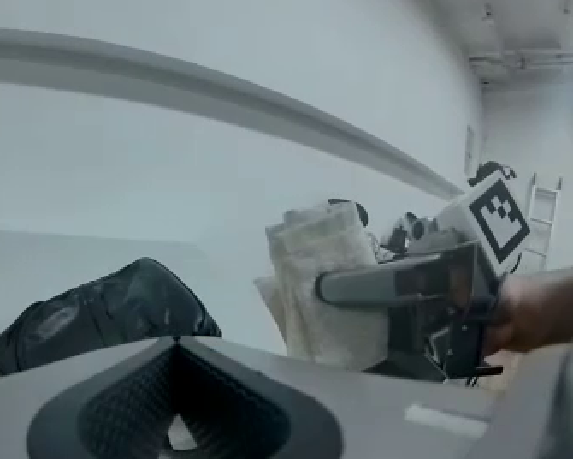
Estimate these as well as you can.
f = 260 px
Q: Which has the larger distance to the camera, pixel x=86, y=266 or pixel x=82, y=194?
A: Pixel x=82, y=194 lies farther out.
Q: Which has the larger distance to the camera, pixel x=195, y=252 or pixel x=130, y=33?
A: Pixel x=195, y=252 lies farther out.
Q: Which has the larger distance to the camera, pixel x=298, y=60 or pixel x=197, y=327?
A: Pixel x=298, y=60 lies farther out.
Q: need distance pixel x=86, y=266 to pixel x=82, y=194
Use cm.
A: That's roughly 36.7 centimetres.
